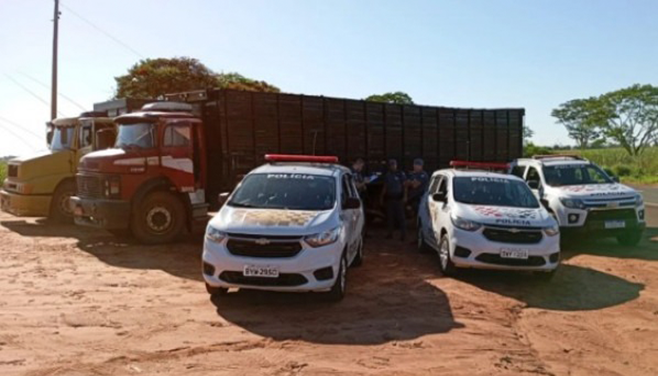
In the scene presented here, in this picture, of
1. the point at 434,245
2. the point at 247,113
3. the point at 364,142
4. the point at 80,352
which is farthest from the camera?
the point at 364,142

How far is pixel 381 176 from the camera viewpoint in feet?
47.7

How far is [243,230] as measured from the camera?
7.19m

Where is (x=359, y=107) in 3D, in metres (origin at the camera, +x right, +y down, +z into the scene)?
(0.75, -1.96, 14.55)

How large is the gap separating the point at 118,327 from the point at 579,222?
349 inches

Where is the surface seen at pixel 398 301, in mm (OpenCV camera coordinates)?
(893, 1465, 7719)

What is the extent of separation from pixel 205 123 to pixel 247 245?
20.0 feet

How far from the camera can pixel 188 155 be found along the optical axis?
12.1 metres

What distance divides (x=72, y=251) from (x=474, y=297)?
7634 millimetres

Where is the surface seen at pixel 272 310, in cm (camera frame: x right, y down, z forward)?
(-67, 147, 719)

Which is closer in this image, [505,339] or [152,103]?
[505,339]

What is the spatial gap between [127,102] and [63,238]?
11.7ft

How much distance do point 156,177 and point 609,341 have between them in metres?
8.57

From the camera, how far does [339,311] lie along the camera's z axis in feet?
23.6

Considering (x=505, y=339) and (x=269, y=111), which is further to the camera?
(x=269, y=111)

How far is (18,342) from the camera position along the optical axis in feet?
19.4

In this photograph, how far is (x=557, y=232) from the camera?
894cm

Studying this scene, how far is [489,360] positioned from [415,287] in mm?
2947

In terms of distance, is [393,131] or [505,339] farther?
[393,131]

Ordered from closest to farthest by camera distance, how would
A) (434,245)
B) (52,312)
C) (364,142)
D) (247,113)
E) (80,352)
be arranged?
(80,352) → (52,312) → (434,245) → (247,113) → (364,142)

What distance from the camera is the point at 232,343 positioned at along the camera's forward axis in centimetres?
594

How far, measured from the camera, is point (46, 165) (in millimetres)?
14305

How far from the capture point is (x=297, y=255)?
707 centimetres
